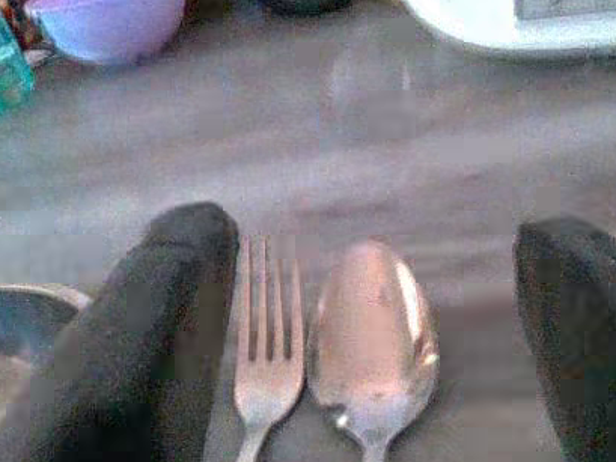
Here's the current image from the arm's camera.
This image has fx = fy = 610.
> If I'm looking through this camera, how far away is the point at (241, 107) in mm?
Close to 396 millimetres.
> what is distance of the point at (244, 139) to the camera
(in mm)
The depth is 356 millimetres.
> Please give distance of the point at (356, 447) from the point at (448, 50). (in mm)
I get 308 millimetres.
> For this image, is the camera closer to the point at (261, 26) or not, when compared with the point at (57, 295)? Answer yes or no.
No
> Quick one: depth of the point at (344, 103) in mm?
Close to 371 millimetres.
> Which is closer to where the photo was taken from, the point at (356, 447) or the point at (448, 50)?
The point at (356, 447), it seems.
